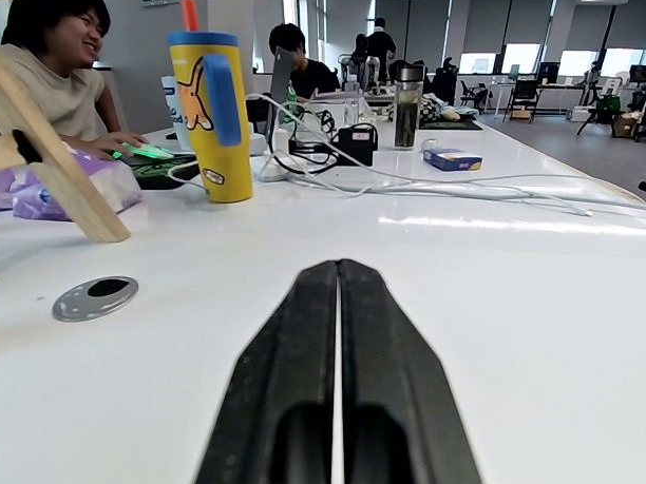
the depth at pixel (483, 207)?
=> Around 44.4 cm
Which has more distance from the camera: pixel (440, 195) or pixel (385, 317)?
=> Pixel (440, 195)
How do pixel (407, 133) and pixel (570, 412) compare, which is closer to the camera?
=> Pixel (570, 412)
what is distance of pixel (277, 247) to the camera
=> Around 34.5 cm
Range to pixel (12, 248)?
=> Around 34.8 cm
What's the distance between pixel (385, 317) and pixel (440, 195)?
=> Around 46.5 cm
